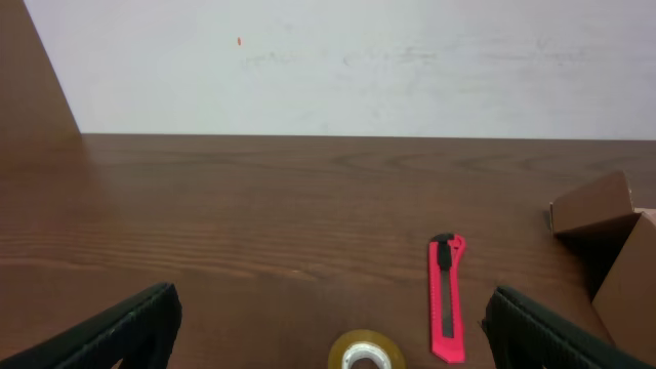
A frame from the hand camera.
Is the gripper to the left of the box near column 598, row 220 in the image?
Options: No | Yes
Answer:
Yes
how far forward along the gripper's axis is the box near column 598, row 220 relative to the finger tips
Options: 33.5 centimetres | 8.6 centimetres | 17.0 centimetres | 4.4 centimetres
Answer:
17.0 centimetres
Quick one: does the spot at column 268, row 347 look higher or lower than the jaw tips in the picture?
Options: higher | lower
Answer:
lower
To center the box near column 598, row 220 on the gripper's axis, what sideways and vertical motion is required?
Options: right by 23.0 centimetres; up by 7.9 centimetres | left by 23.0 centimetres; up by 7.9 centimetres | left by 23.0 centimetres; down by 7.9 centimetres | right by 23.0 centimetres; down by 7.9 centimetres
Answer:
right by 23.0 centimetres; down by 7.9 centimetres
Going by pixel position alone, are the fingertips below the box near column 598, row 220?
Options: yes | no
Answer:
yes
